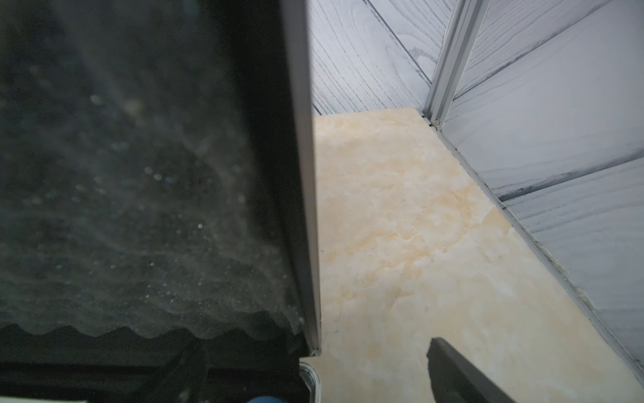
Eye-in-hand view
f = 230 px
(1) In this picture, how far from the camera is the spot at <376, 357>?
a: 107 mm
b: 72 mm
c: 239 mm
d: 160 mm
Solution: d
(2) Is the gap between the camera and the spot at <178, 372> smaller than 32 mm?
a: Yes
b: No
Solution: b
(3) Straight-line distance, the spot at <424, 50> to the spot at <470, 98>?
a: 45 mm
b: 97 mm
c: 210 mm
Solution: b
(4) Give me the range from the camera to the spot at <546, 372>.
a: 153 mm
b: 47 mm
c: 104 mm
d: 70 mm
Solution: a
(5) please estimate depth for the spot at <194, 361>
a: 80 mm
b: 46 mm
c: 26 mm
Solution: a
(6) Which one is closer up, the spot at <335, 216> or the spot at <470, 98>?
a: the spot at <470, 98>
b: the spot at <335, 216>
Solution: b
(7) how far is it the spot at <376, 357> to the spot at <178, 372>
a: 67 mm
b: 263 mm
c: 521 mm
d: 132 mm
Solution: d
